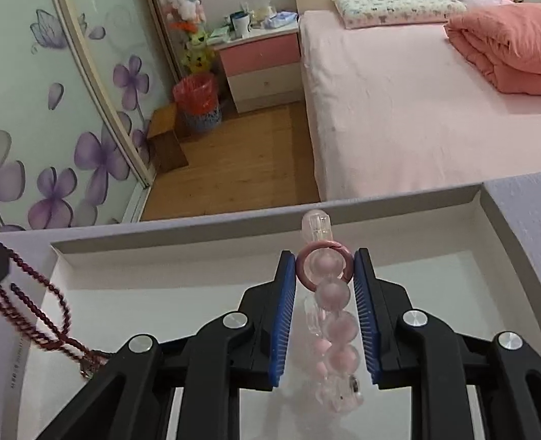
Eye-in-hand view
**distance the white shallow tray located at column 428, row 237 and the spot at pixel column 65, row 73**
1.35 m

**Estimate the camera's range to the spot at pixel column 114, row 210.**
1.29 m

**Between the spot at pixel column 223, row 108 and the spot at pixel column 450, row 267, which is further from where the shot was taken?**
the spot at pixel column 223, row 108

